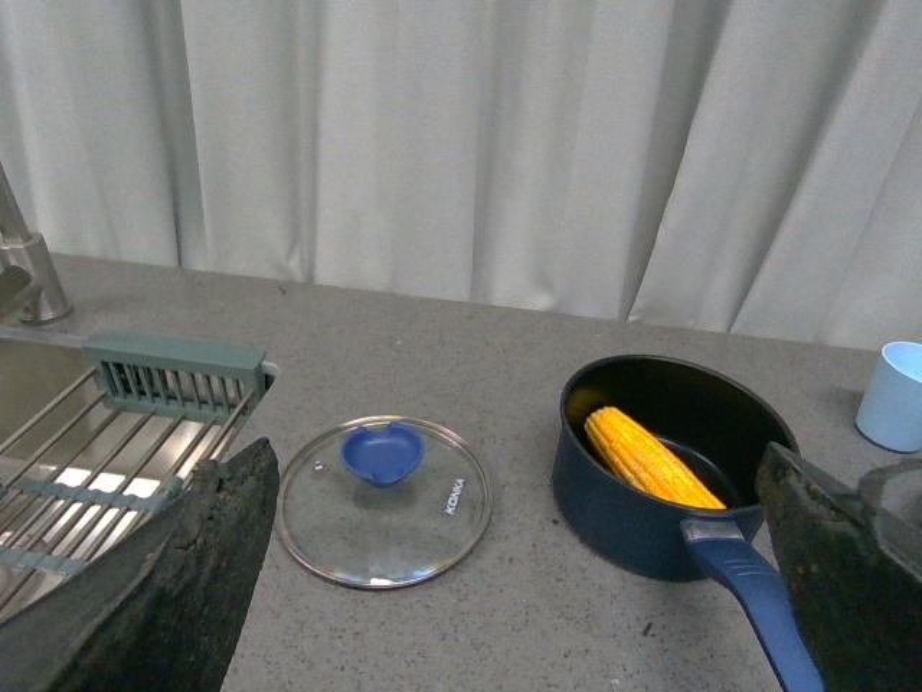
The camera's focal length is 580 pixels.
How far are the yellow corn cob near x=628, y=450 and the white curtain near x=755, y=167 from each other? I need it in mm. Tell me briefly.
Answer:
I'd say 364 millimetres.
